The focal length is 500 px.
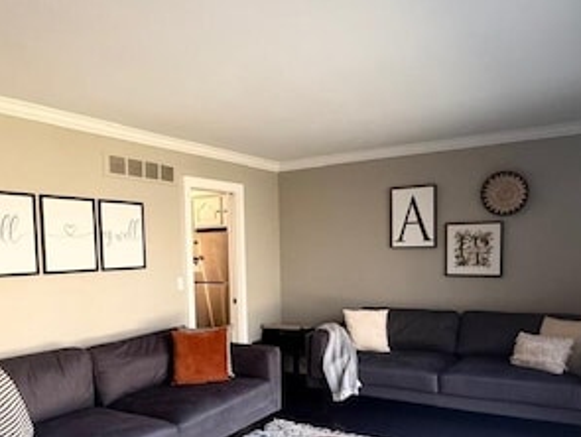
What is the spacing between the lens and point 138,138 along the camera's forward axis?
4262 millimetres

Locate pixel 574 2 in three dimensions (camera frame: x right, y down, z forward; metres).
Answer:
(1.20, -0.88, 2.28)

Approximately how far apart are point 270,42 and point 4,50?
1302 mm

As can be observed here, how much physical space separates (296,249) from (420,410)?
236cm

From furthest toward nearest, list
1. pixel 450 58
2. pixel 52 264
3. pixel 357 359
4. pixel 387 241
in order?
pixel 387 241, pixel 357 359, pixel 52 264, pixel 450 58

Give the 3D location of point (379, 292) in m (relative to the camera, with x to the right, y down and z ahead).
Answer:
(0.95, 0.83, 5.35)

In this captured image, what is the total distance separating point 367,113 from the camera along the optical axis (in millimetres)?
3969

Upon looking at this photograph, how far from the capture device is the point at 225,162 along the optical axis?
523 cm

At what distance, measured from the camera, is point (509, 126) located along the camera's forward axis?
451 centimetres

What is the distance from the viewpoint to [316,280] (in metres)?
5.72

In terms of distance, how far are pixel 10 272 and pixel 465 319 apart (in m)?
3.81

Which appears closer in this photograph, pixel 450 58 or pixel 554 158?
pixel 450 58

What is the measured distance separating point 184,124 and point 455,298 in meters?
3.04

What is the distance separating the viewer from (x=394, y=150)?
528 cm

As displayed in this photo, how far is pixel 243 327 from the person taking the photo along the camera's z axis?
5.32 meters

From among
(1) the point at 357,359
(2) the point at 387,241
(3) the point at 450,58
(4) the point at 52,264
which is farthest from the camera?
(2) the point at 387,241

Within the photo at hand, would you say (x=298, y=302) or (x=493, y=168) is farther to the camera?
(x=298, y=302)

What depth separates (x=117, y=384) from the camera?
11.1ft

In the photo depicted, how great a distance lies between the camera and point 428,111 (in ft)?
13.0

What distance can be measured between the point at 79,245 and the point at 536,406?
3641 mm

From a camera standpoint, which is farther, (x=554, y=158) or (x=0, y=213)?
(x=554, y=158)

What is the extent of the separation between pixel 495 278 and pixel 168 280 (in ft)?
10.1

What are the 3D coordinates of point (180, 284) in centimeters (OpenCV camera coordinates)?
(-103, 65, 461)
